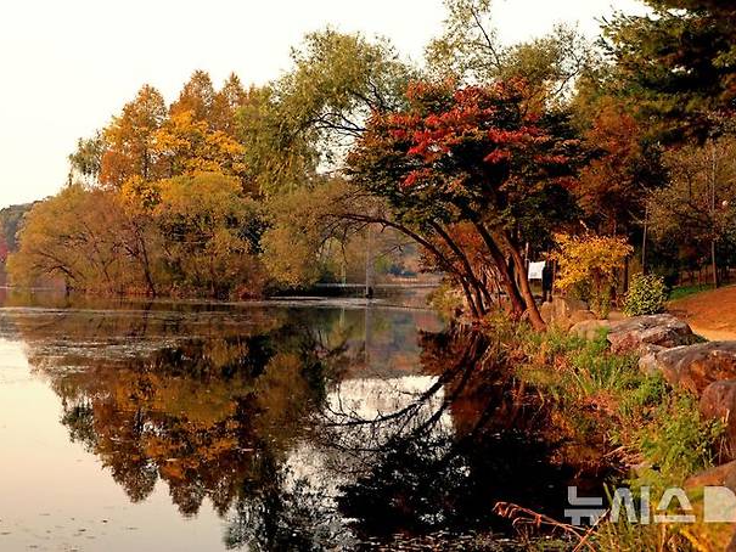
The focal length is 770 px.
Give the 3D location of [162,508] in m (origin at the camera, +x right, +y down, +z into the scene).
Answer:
(-2.52, 2.85, 9.40)

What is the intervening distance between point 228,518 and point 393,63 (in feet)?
81.8

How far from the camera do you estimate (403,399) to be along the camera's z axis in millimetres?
18591

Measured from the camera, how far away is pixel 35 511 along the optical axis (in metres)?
9.27

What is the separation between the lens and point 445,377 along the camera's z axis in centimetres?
2192

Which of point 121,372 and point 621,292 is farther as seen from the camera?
point 621,292

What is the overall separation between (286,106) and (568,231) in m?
13.2

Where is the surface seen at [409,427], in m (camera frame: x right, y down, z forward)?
(0.81, 2.98, 15.15)

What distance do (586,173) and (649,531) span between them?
25560mm

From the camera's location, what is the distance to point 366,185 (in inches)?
1125

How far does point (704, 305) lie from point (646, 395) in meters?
19.3

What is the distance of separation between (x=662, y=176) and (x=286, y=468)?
87.1 ft

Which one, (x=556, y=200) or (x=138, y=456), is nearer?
(x=138, y=456)

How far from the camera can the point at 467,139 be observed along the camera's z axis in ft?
77.4

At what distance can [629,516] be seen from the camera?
26.7ft

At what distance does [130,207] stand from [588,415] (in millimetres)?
53576

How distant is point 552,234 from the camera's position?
30445mm

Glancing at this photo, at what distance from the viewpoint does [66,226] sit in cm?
6472

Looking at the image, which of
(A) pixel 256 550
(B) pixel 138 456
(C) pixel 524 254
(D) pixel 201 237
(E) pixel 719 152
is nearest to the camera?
(A) pixel 256 550

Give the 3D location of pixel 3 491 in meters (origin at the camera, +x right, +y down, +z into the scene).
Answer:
(-4.77, 2.82, 10.01)

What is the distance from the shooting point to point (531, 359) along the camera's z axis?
2329cm

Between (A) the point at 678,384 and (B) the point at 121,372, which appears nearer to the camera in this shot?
(A) the point at 678,384

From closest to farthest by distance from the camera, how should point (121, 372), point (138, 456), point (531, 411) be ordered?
point (138, 456) → point (531, 411) → point (121, 372)
